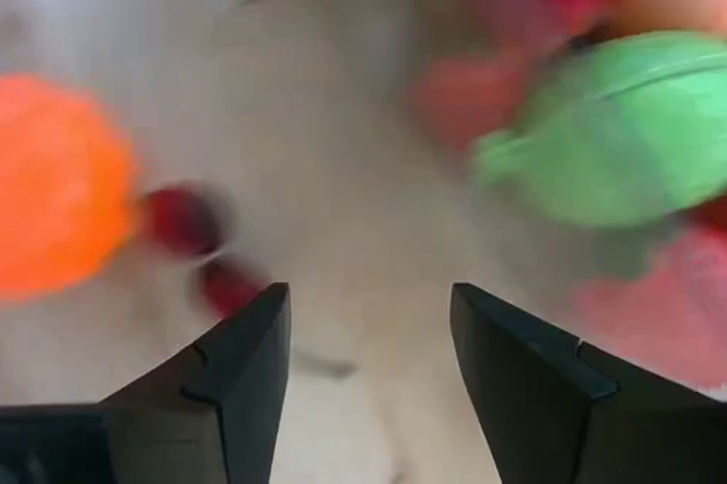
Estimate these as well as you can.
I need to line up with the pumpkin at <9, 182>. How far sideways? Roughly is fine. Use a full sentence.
Compared with the fingertips, the pumpkin at <9, 182> sits off to the side by 8 centimetres to the left.
